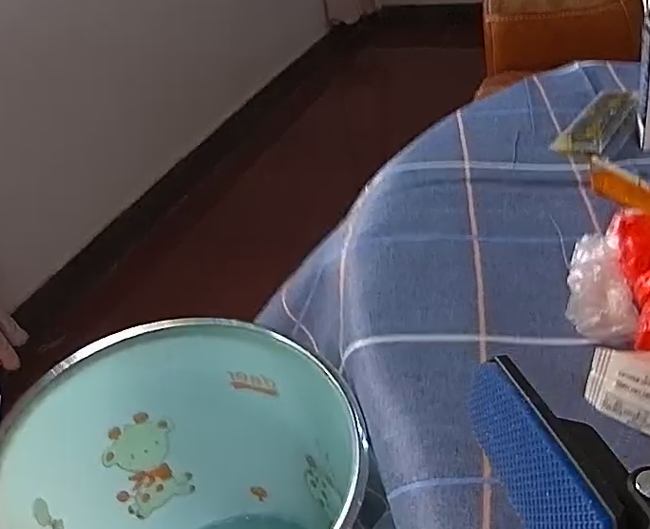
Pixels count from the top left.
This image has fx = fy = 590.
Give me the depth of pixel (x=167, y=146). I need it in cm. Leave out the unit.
166.7
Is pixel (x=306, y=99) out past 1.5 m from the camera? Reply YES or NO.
YES
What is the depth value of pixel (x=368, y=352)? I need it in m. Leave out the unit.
0.321
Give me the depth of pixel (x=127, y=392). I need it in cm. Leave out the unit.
39.3
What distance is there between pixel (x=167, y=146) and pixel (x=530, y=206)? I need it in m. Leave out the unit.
1.435
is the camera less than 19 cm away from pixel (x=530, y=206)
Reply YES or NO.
NO
